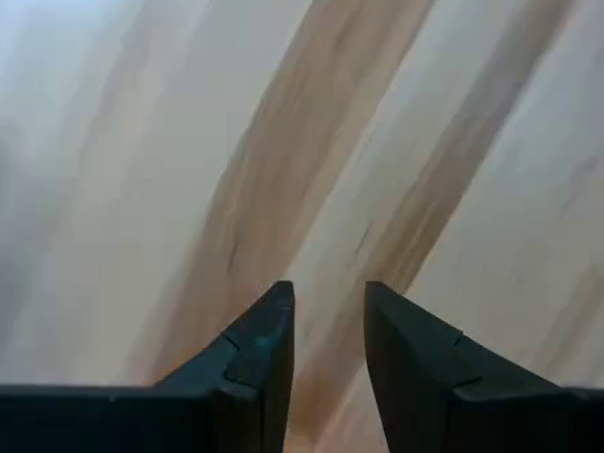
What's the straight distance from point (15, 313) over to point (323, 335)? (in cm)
In the real scene, point (15, 313) and point (323, 335) are separated by 15.0 cm, point to point.

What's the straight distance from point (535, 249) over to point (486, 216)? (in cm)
In the real scene, point (535, 249) and point (486, 216) are separated by 2.0 cm, point to point.

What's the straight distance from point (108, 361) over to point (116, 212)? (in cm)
In the real scene, point (108, 361) and point (116, 212) are separated by 6.7 cm, point to point.

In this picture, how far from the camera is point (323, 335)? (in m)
From the lens, point (323, 335) is about 0.169 m away.

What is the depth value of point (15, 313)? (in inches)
The camera sees point (15, 313) at a depth of 8.0 in.

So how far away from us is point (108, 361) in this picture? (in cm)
The estimated depth of point (108, 361) from the camera is 19.1 cm.

